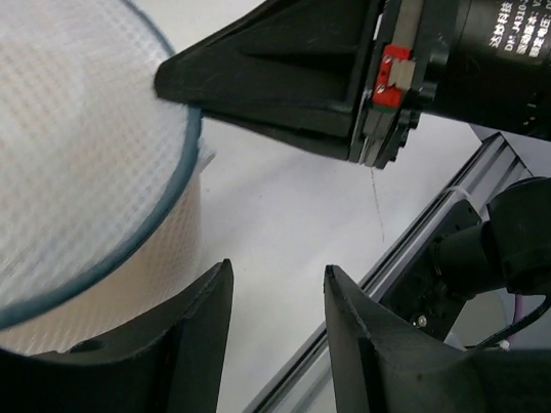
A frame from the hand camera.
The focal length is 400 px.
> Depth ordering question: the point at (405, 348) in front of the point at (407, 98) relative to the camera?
yes
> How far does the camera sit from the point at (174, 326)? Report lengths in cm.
8.7
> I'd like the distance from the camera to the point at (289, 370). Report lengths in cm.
28.5
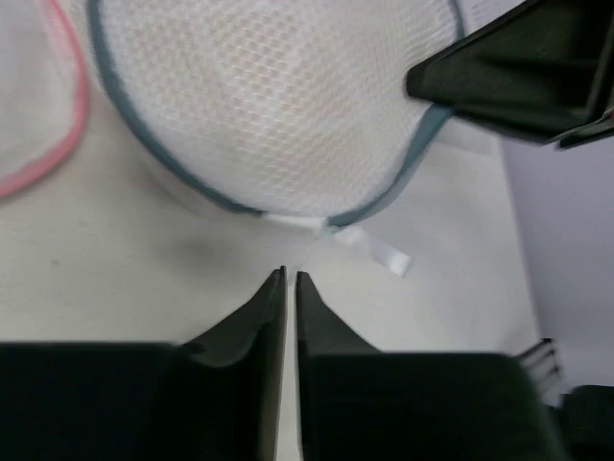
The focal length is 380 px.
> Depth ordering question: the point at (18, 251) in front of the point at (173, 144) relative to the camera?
no
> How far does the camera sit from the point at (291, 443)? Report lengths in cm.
7.1
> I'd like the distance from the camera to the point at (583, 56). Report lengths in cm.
16.5
